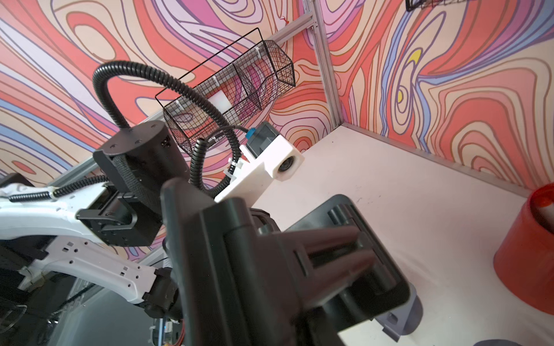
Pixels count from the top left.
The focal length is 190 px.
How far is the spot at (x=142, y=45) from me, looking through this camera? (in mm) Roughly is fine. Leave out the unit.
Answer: 512
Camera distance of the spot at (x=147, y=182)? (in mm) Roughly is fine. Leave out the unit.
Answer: 188
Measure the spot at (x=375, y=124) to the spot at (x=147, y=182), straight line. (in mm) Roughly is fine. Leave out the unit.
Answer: 726
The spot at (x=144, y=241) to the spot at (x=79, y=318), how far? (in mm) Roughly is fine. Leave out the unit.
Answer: 788
